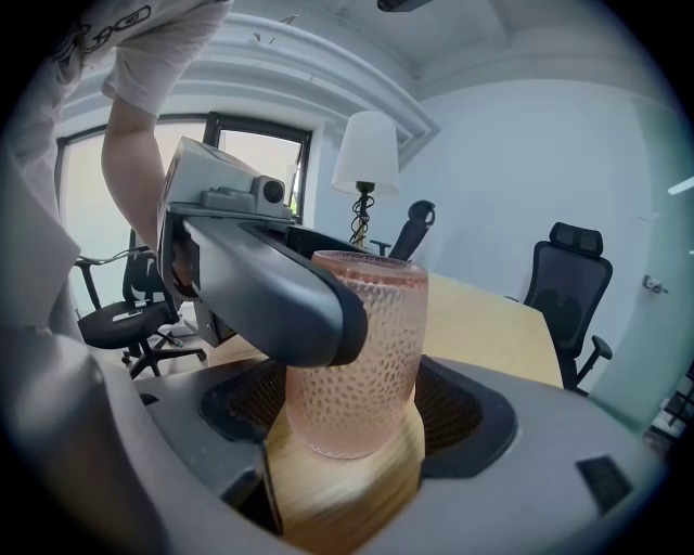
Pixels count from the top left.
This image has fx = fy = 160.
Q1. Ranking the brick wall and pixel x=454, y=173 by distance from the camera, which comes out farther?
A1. This image doesn't seem to have a brick wall in it.

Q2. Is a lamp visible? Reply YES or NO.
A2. YES.

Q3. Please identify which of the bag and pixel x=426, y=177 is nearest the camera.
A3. I can't spot any bag.

